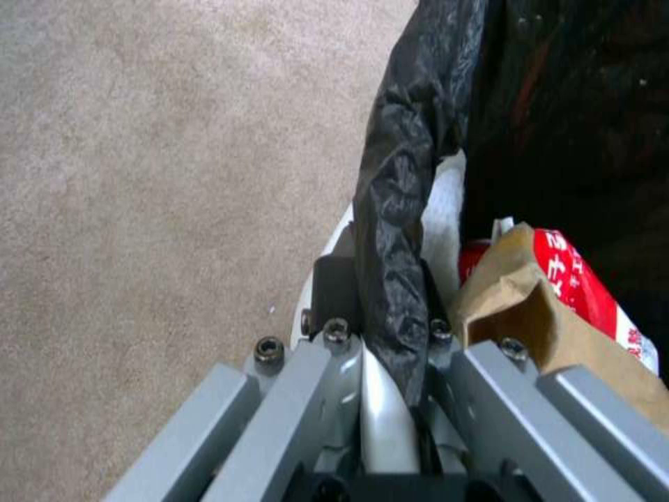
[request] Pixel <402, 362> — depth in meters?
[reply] 0.086
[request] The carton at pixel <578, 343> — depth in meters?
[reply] 0.137
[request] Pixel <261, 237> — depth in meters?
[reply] 0.465
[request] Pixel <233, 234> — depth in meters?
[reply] 0.451
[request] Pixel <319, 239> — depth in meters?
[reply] 0.498
